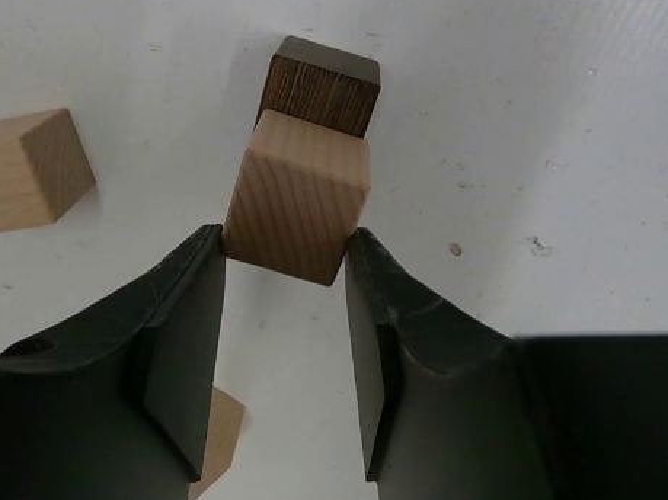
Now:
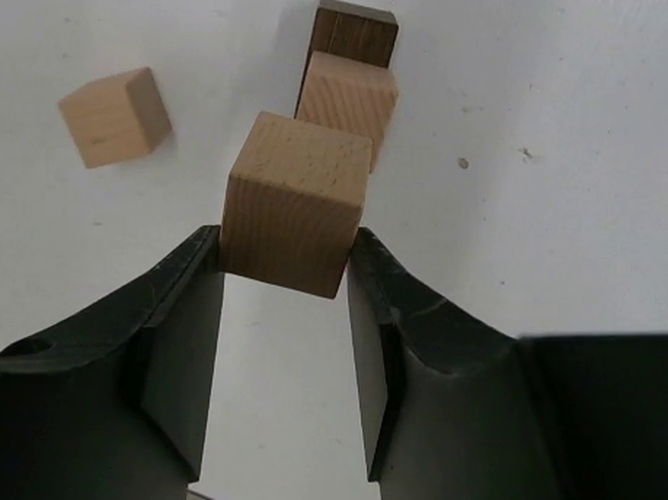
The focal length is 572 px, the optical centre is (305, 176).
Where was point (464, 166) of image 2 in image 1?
[457, 253]
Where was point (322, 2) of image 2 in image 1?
[285, 43]
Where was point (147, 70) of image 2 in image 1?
[65, 112]
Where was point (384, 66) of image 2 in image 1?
[359, 135]
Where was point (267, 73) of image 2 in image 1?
[213, 125]
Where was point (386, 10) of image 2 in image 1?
[368, 58]
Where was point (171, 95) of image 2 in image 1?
[93, 144]
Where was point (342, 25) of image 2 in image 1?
[305, 80]
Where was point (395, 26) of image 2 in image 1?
[375, 87]
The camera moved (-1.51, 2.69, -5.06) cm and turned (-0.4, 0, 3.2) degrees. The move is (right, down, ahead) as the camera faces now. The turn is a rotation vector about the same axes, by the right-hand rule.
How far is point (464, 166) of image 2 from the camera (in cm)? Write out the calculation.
Match in image 1: (457, 253)
Lens distortion: small
Corrected for the turn = (457, 253) rotated by (0.4, 0, -3.2) degrees = (461, 240)
Shift in y = 240 - 166 = 74 px
Pixels from centre = 240 - 176 = 64 px
Depth = (focal length * move down - pixels from centre * move ahead) / shift = (572 * 2.69 - 64 * (-5.06)) / 74 = (1538.68 - (-323.84)) / 74 = 1862.52 / 74 = 25.2 cm
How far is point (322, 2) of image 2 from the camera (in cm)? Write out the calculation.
Match in image 1: (285, 43)
Lens distortion: small
Corrected for the turn = (285, 43) rotated by (0.4, 0, -3.2) degrees = (277, 40)
Shift in x = 277 - 322 = -45 px
Pixels from centre = 277 - 305 = -28 px
Depth = (focal length * move right - pixels from centre * move ahead) / shift = (572 * (-1.51) - (-28) * (-5.06)) / (-45) = (-863.72 - 141.68) / (-45) = -1005.4 / (-45) = 22.3 cm
